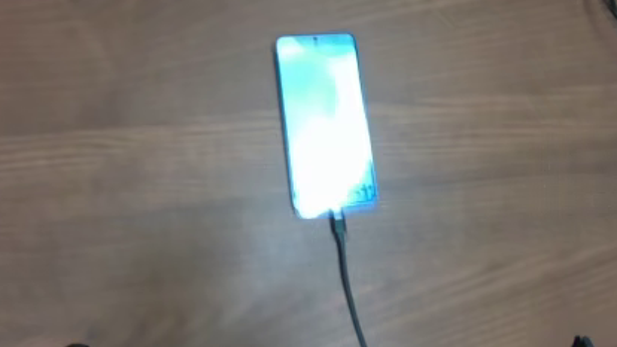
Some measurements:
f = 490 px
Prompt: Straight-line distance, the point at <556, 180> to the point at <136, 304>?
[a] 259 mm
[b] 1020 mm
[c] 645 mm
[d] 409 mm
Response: d

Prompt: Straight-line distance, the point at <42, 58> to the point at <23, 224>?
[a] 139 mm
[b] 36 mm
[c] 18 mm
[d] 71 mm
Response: a

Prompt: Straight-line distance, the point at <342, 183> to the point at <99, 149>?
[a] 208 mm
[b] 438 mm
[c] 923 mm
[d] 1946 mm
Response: a

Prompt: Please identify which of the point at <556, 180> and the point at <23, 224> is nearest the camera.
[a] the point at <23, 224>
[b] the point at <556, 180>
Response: a

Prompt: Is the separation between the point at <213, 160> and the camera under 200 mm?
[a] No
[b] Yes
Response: a

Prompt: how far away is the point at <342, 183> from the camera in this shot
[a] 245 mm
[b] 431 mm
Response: b

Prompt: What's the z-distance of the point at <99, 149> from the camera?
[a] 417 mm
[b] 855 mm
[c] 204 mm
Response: a

